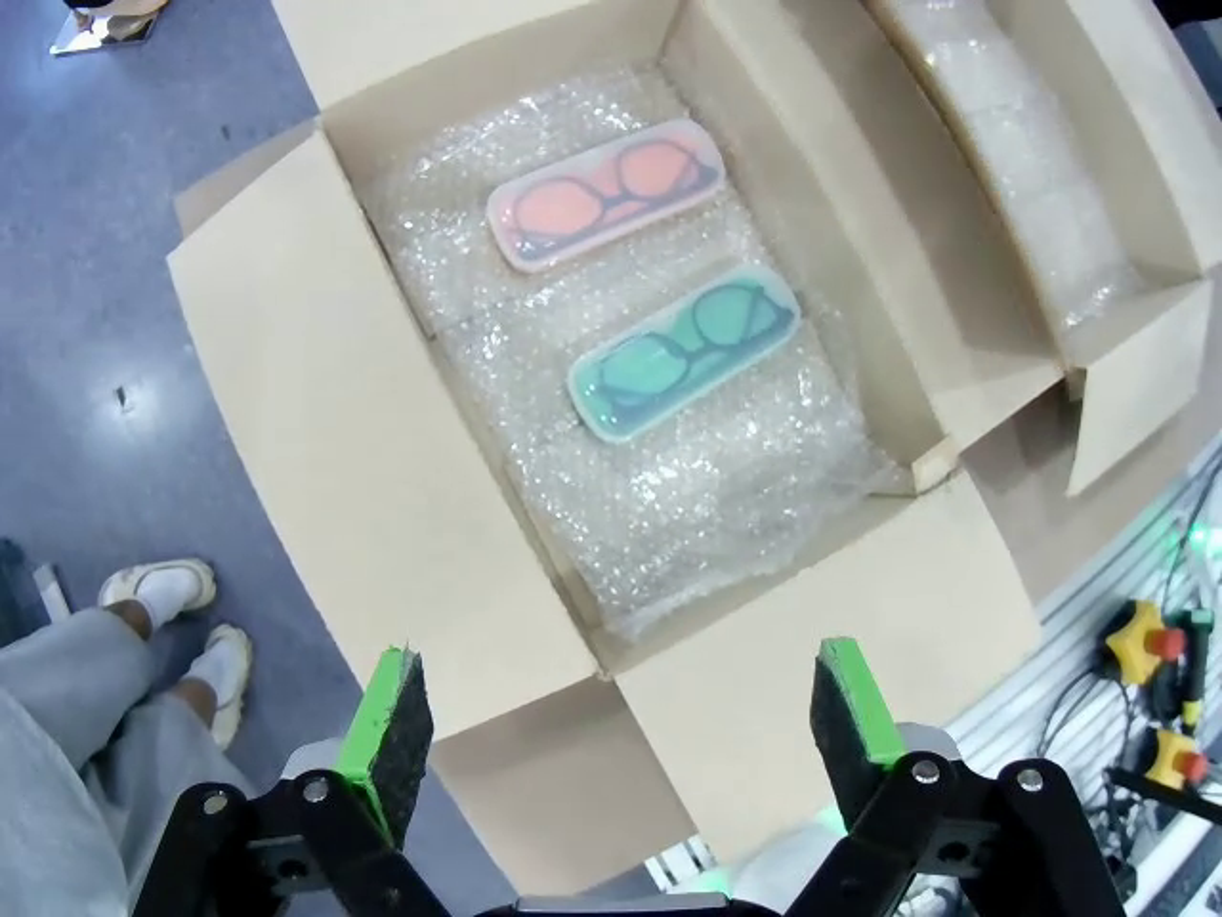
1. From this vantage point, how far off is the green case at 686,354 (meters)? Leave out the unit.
0.429
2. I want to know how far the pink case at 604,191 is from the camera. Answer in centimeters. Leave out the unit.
43.4
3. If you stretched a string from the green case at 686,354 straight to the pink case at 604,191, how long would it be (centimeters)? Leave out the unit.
12.3
